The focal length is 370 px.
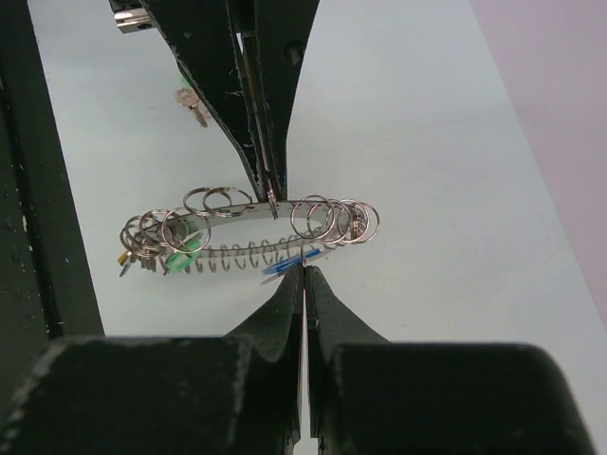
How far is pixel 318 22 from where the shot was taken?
543 mm

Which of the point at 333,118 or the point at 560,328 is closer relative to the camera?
the point at 333,118

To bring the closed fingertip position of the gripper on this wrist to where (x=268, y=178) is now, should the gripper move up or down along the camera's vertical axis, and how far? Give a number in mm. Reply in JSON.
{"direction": "up", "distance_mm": 41}

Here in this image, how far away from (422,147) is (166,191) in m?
0.37

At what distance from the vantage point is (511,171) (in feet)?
2.02

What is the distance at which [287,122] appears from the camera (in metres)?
0.15

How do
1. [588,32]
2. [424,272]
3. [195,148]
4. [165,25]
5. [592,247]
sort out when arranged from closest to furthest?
[165,25]
[195,148]
[424,272]
[588,32]
[592,247]

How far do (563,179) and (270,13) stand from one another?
26.15 inches

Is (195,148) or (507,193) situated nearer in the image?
(195,148)

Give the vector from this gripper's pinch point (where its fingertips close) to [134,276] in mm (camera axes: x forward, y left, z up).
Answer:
(217, 171, -29)

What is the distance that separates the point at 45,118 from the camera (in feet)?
1.24

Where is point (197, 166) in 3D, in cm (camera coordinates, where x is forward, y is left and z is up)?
(41.9, 12.4, 7.2)

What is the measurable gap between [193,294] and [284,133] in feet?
0.89

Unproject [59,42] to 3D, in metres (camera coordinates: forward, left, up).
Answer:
(0.397, 0.269, 0.204)

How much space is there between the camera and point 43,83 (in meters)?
0.38

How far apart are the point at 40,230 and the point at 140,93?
181mm

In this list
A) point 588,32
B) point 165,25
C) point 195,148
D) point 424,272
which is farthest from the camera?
point 588,32

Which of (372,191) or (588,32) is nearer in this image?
(372,191)

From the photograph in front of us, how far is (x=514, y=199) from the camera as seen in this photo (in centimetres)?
60.1

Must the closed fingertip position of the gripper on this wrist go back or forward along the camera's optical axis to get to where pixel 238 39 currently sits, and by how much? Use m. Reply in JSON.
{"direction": "back", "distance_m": 0.022}

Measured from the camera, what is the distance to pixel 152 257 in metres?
0.22

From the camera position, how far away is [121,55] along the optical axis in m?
0.42

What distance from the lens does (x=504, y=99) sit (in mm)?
657

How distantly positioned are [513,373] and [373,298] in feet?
1.44

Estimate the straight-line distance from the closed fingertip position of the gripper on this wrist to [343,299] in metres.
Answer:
0.31

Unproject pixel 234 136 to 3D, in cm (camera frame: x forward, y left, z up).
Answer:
(15.3, 3.0, 3.9)

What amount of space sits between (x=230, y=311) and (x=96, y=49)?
32.7 centimetres
